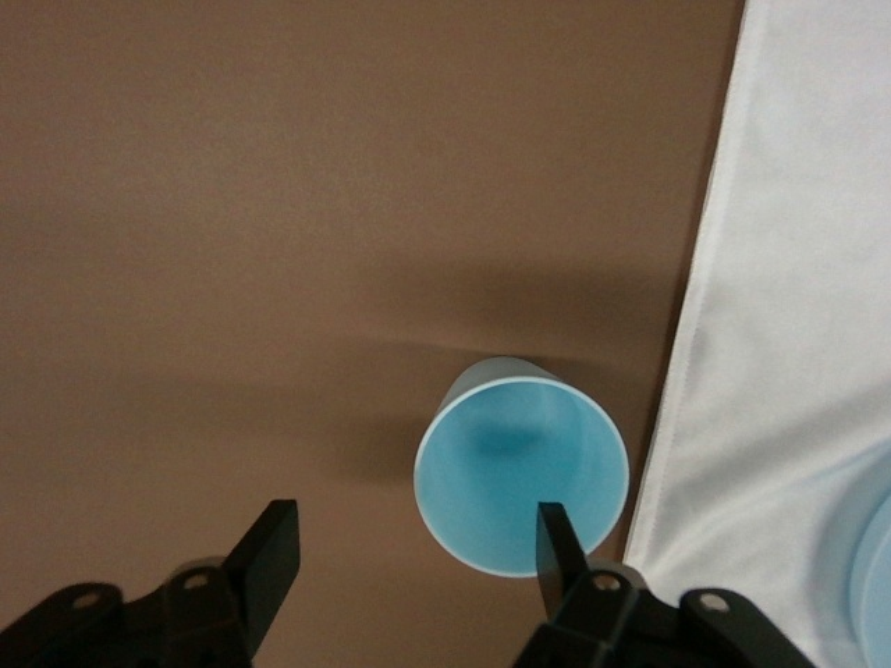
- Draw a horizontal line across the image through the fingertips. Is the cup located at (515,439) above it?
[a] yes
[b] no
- [a]
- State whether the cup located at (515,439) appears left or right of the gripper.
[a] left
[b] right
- [b]
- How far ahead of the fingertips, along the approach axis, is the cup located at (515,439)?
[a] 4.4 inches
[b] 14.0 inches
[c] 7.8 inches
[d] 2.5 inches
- [a]
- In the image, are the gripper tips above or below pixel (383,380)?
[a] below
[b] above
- [a]
